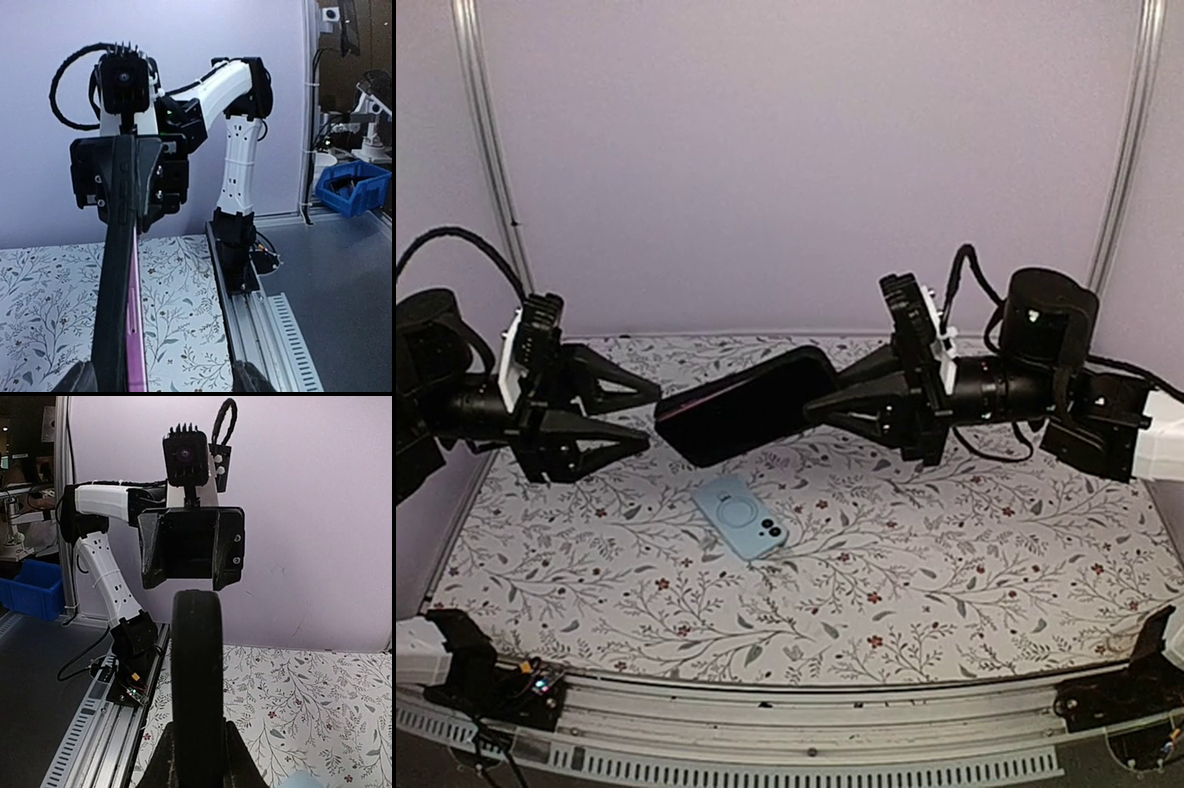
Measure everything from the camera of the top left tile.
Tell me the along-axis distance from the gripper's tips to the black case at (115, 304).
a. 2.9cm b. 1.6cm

a. 2.9cm

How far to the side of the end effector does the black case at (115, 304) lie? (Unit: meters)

left 0.019m

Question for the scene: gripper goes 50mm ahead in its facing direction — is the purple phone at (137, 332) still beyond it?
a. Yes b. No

b. No

